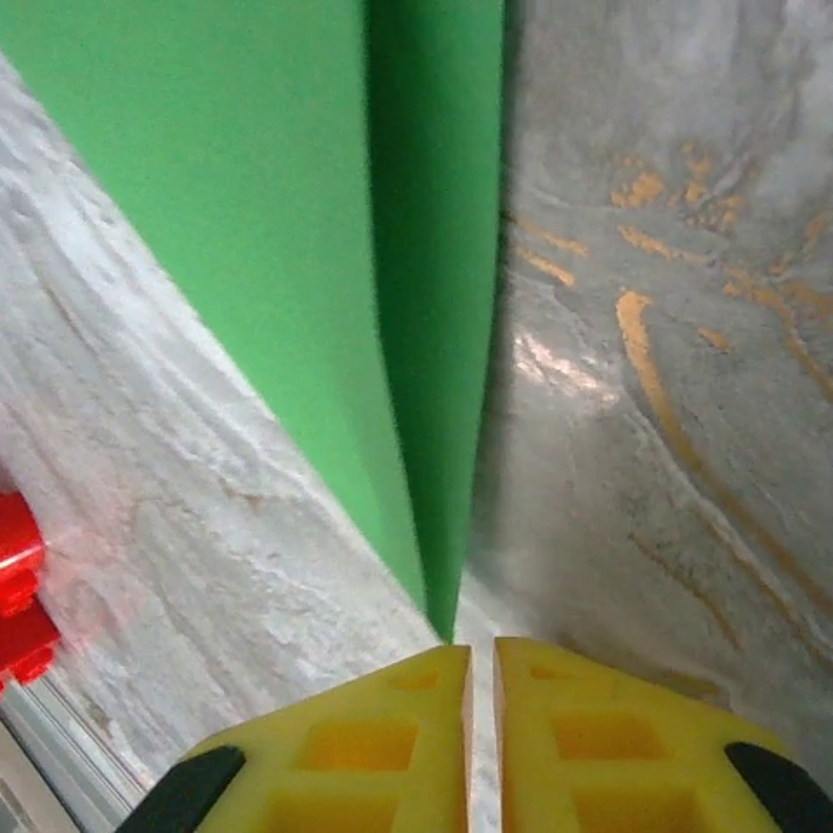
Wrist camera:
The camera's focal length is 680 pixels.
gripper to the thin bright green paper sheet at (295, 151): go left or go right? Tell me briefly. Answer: That's left.
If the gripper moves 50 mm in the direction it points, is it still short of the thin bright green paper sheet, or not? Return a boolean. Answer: false
